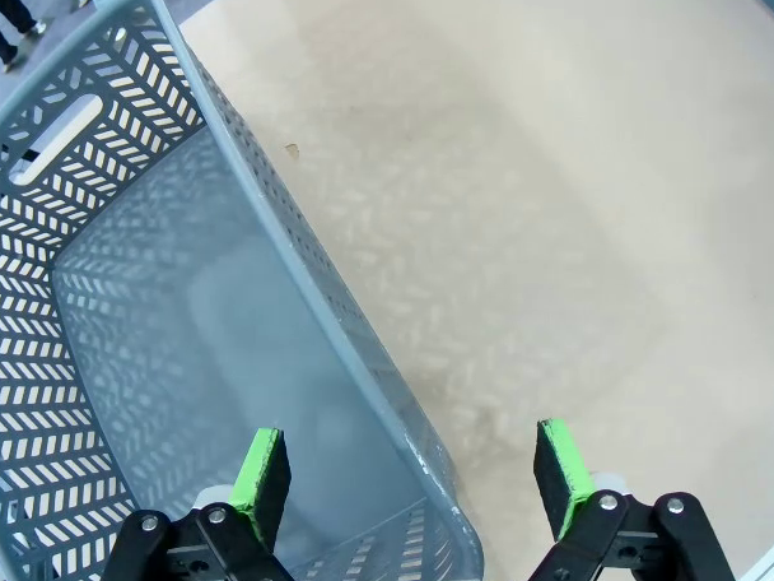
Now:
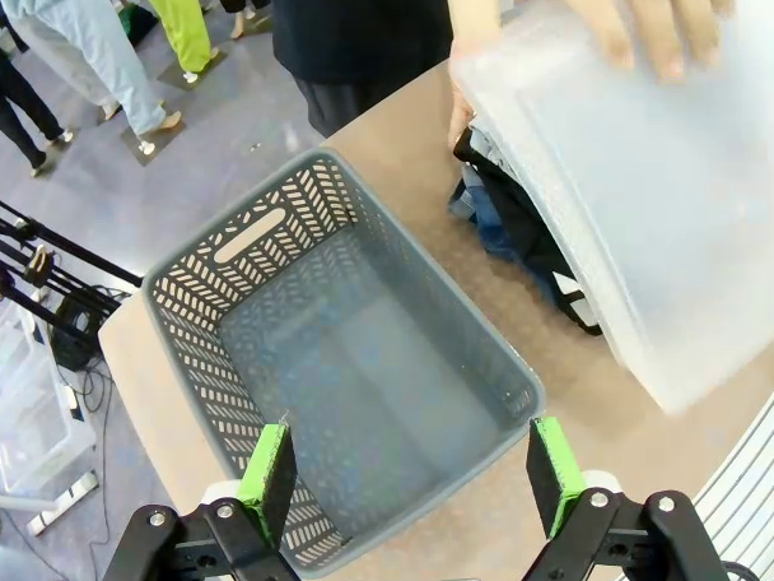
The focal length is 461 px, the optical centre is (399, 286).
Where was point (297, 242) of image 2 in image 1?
[138, 144]
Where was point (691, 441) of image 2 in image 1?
[729, 522]
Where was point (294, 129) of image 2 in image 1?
hidden
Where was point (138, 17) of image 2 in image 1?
out of view
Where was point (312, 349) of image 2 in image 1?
[151, 314]
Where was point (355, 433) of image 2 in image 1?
[203, 455]
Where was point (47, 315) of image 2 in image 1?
out of view
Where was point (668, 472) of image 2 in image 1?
hidden
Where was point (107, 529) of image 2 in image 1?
hidden
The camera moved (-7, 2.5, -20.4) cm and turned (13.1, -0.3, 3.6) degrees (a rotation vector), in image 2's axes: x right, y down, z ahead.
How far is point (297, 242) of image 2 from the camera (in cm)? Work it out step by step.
In image 1: (138, 144)
Lens distortion: too large to triangulate
Depth ≈ 48.7 cm
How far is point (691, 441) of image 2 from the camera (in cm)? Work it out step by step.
In image 1: (729, 522)
Lens distortion: too large to triangulate
Depth ≈ 37.3 cm
